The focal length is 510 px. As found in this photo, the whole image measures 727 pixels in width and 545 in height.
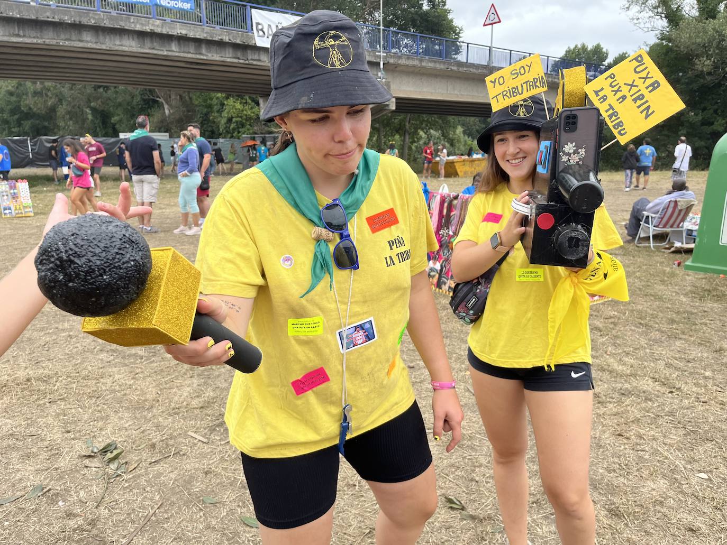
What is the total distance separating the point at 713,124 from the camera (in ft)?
101

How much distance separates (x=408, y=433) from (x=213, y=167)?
80.4 feet

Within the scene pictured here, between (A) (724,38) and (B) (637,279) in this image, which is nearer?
(B) (637,279)

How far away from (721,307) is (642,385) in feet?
8.54

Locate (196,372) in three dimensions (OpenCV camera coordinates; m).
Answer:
(-1.44, 0.87, 4.36)

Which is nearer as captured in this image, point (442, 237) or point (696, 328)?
point (696, 328)

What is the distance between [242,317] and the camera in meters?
1.36

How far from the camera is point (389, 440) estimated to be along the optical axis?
5.53ft

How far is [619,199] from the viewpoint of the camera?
597 inches

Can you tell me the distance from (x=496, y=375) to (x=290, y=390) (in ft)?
3.24

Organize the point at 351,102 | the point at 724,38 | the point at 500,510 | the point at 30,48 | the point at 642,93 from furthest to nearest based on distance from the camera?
the point at 724,38 > the point at 30,48 > the point at 500,510 > the point at 642,93 > the point at 351,102

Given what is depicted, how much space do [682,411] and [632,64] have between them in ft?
9.01

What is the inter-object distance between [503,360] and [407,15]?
5041 cm

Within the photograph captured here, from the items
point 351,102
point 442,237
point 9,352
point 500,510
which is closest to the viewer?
point 351,102

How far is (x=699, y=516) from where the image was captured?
2.58 m

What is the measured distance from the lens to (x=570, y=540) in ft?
6.19

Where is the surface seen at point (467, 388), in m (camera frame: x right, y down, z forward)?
(0.84, 0.94, 4.08)

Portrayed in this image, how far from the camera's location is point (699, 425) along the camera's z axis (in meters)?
3.38

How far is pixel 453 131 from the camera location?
4500 cm

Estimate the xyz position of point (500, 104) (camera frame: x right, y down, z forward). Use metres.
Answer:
(0.60, -0.73, 2.19)

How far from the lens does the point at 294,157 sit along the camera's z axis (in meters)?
1.50

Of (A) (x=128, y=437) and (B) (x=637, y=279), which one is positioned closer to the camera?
(A) (x=128, y=437)

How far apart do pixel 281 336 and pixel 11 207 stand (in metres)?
14.2
